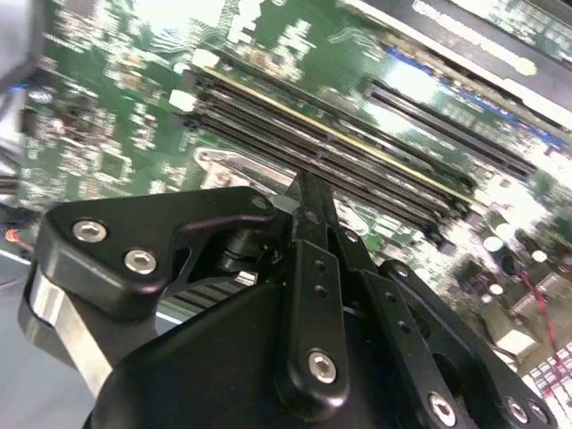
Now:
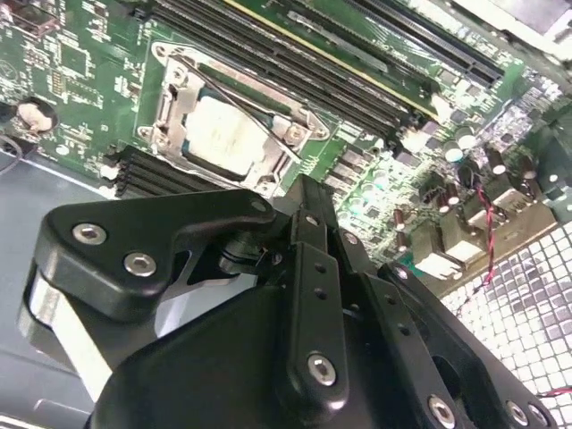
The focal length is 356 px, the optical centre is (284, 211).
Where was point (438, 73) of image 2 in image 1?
[472, 170]
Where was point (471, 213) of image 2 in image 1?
[513, 301]
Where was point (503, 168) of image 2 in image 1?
[543, 254]
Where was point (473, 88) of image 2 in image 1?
[505, 181]
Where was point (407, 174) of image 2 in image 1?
[445, 265]
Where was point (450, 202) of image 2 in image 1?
[492, 291]
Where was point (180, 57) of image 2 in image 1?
[223, 162]
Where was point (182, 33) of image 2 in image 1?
[229, 140]
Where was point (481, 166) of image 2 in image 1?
[518, 254]
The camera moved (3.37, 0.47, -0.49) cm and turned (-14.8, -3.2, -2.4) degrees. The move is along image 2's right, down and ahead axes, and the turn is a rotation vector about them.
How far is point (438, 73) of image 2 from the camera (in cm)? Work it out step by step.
Same point in image 1: (472, 170)
Lens distortion: small
Corrected for the turn = (472, 170) rotated by (14.8, 3.2, 2.4) degrees = (515, 78)
Disparity in x = 515 − 438 = 77 px
Pixels from centre = 515 − 284 = 231 px
Depth = (focal length × move right − pixels from centre × move ahead) ÷ disparity = (356 × 3.37 − 231 × (-0.49)) ÷ 77 = (1199.72 − (-113.19)) ÷ 77 = 1312.91 ÷ 77 = 17.1 cm
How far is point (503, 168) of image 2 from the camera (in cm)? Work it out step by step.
Same point in image 1: (543, 254)
Lens distortion: small
Corrected for the turn = (543, 254) rotated by (14.8, 3.2, 2.4) degrees = (574, 173)
Disparity in x = 574 − 503 = 71 px
Pixels from centre = 574 − 284 = 290 px
Depth = (focal length × move right − pixels from centre × move ahead) ÷ disparity = (356 × 3.37 − 290 × (-0.49)) ÷ 71 = (1199.72 − (-142.1)) ÷ 71 = 1341.82 ÷ 71 = 18.9 cm
